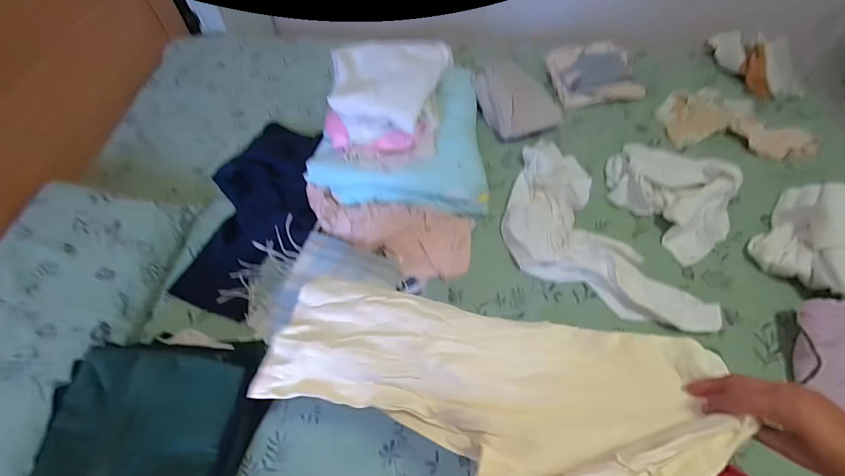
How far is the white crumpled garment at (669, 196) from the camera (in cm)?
98.0
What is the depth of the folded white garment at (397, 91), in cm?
101.2
